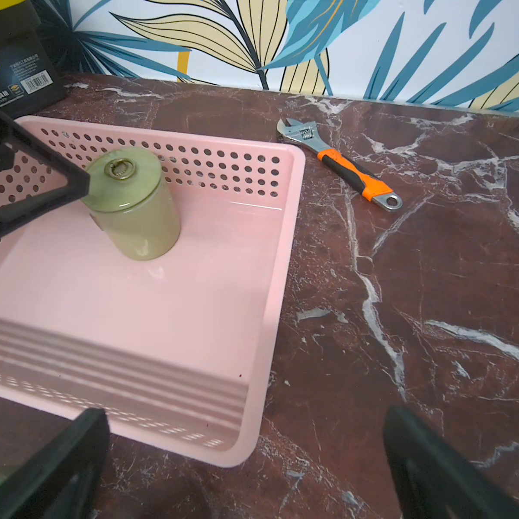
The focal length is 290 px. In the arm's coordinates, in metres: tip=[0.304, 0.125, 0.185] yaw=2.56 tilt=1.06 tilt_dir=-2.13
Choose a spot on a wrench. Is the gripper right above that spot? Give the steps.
Wrench: at (339, 164)
Spot straight below the gripper: (252, 442)
Error right in the image: about 0.112 m
Error up in the image: about 0.289 m
Image right, in the arm's axes = (cos(yaw), sin(yaw)) = (cos(2.56), sin(2.56)) = (-0.836, 0.549)
Image up, in the arm's axes = (-sin(yaw), cos(yaw)) = (-0.549, -0.836)
Move = error right * image right + error up * image up = 0.112 * (-0.836, 0.549) + 0.289 * (-0.549, -0.836) = (-0.252, -0.180) m
Target = tip + move = (0.304, 0.125) + (-0.252, -0.180) = (0.052, -0.055) m
Distance to move = sqrt((-0.252)^2 + (-0.180)^2) = 0.310 m
Lined up (within 0.02 m)? 0.310 >= 0.02, so no
